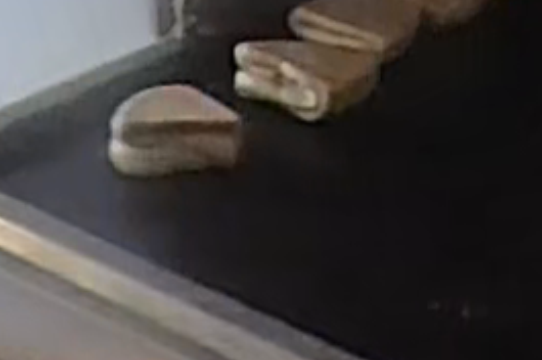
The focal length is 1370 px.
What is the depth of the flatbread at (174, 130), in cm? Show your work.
Edges: (108, 140), (242, 123)
Real span: about 10.0 cm
Span in the image = sqrt((242 - 108)^2 + (140 - 123)^2) = 135 px
Depth = focal length * real span / span in the image = 1370 * 10.0 / 135 = 101.5 cm
